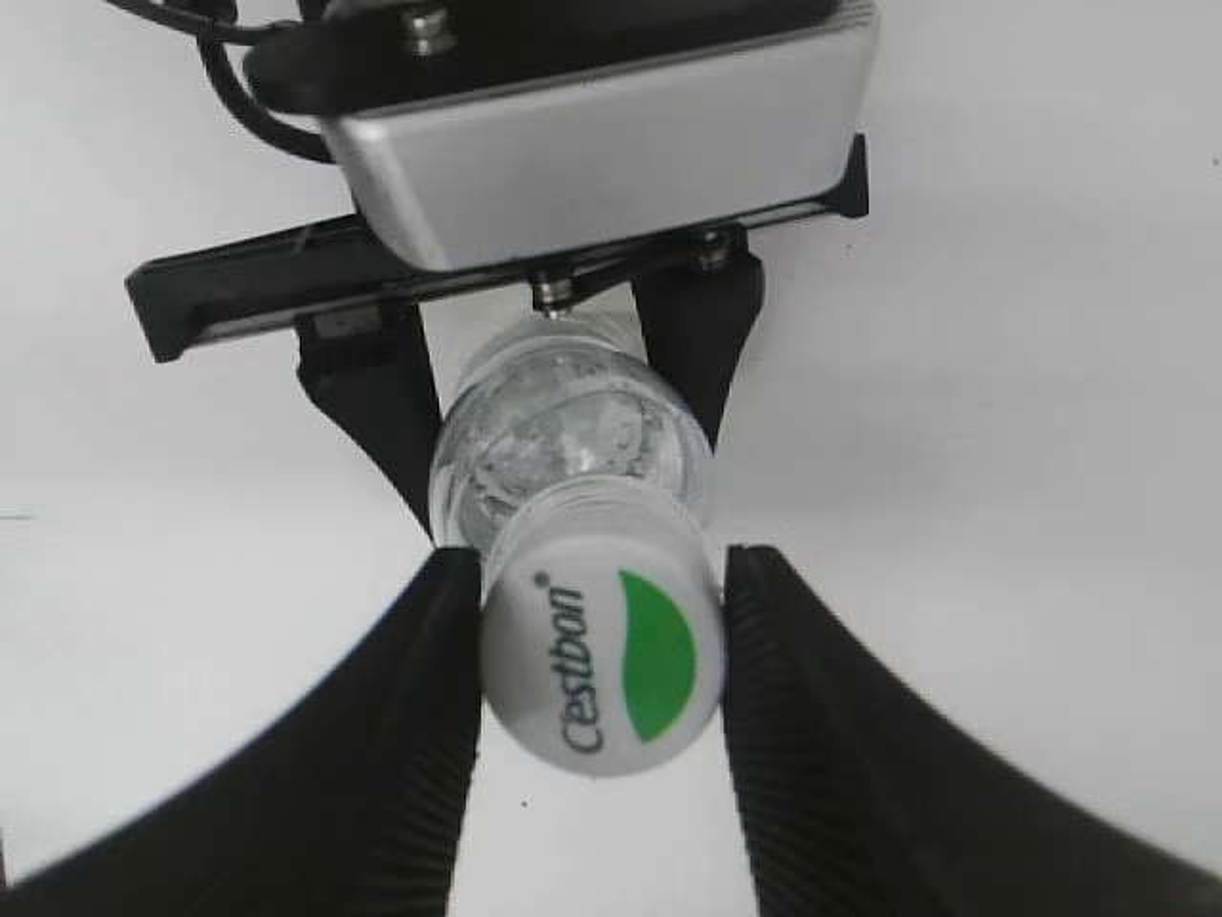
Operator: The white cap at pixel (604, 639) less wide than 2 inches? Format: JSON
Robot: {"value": true}
